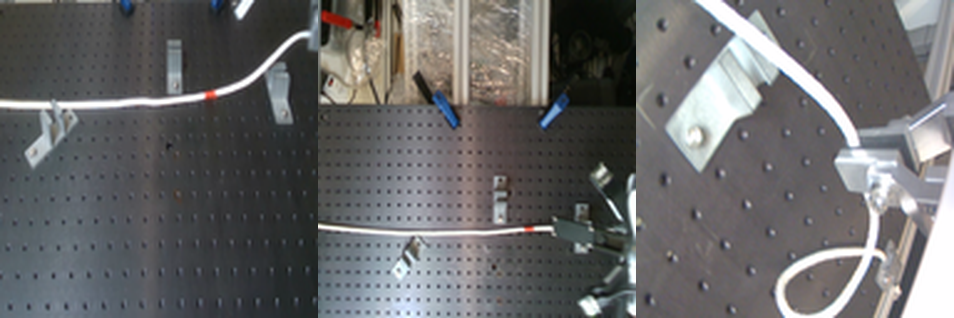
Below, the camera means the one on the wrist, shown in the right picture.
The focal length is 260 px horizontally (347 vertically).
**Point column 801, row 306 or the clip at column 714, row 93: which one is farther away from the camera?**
Point column 801, row 306

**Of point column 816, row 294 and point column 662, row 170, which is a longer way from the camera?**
Point column 816, row 294

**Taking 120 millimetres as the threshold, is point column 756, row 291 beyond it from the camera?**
Yes

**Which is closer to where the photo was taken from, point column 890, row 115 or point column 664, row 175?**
Point column 664, row 175

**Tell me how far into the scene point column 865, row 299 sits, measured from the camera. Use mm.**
251 millimetres

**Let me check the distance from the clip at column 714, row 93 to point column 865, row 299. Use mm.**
211 millimetres

